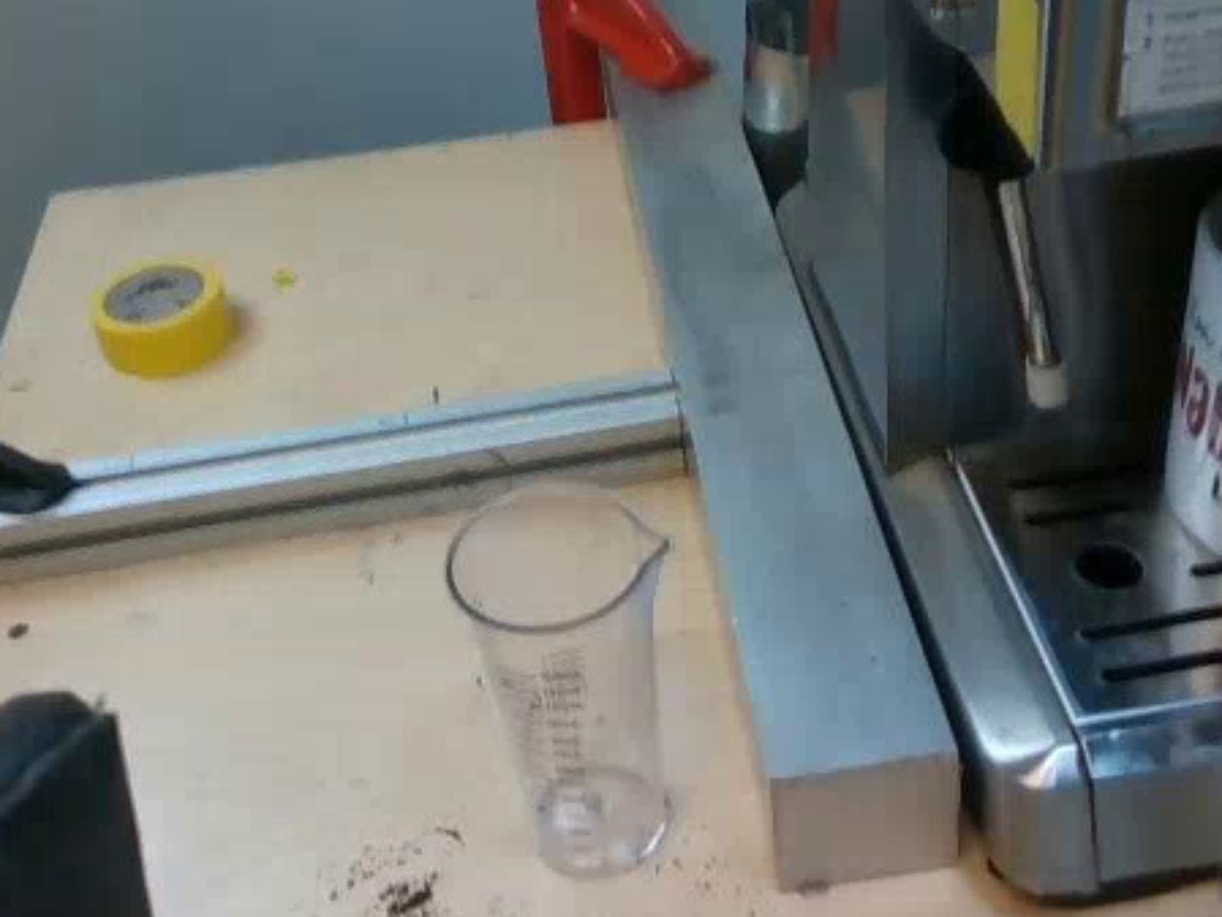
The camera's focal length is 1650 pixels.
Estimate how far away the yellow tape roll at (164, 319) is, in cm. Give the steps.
Real span ≈ 5.4 cm
Edge pixels: (95, 332), (226, 306)
Span in the image = sqrt((226 - 95)^2 + (332 - 306)^2) = 134 px
Distance from the camera = focal length * real span / span in the image = 1650 * 5.4 / 134 = 66.5 cm
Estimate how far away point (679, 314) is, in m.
0.609
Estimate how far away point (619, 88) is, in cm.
75.4
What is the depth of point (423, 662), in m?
0.552
